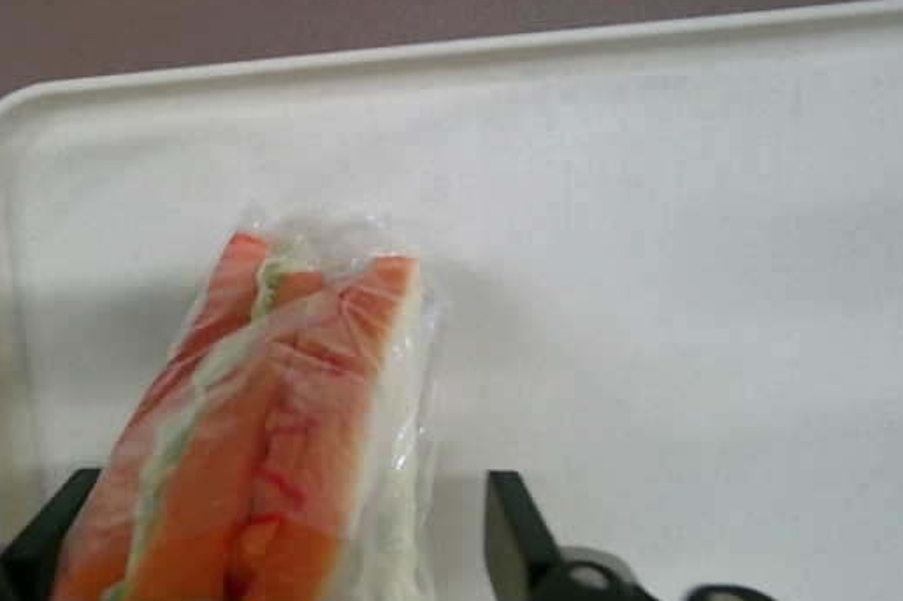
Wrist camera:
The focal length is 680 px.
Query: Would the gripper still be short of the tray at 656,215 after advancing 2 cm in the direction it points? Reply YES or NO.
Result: YES
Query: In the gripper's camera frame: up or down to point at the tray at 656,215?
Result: Up.
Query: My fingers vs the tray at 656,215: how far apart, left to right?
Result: Roughly 9.6 cm to the right.
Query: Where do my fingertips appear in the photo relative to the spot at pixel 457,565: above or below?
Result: The fingertips appear above the spot at pixel 457,565 in the photo.
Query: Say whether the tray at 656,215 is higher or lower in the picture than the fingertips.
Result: The tray at 656,215 is higher in the picture.
